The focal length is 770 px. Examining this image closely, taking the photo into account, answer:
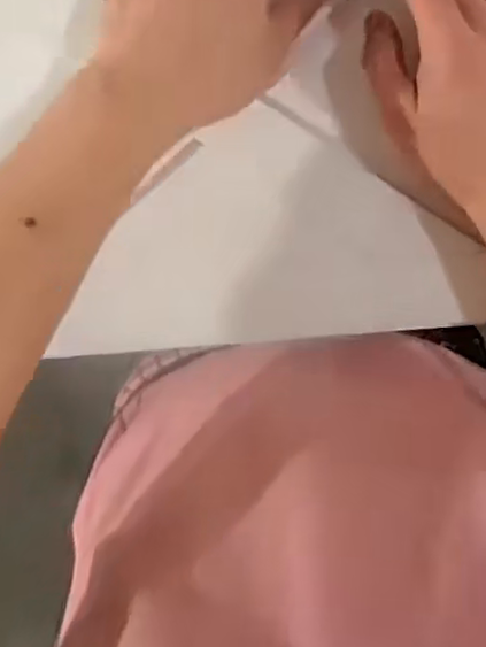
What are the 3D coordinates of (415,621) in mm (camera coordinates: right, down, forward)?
(61, 102, 283)

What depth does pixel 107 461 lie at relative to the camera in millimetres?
522

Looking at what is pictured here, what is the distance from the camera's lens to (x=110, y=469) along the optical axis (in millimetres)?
512

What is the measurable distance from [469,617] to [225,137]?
0.270 m

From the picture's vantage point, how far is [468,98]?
1.206 ft

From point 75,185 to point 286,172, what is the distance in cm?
13.9

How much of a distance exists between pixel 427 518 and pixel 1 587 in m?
0.497

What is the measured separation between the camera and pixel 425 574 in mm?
301

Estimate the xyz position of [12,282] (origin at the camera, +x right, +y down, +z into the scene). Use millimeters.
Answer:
(-92, -19, 329)

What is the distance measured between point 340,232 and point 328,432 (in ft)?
0.366

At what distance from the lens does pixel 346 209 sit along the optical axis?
424 mm

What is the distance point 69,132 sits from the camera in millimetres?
327

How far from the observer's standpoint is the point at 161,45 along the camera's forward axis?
0.335 m

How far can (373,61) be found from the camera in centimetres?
39.2

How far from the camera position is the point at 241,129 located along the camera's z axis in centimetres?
42.6

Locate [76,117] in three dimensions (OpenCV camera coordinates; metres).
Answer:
(-0.070, -0.088, 0.328)
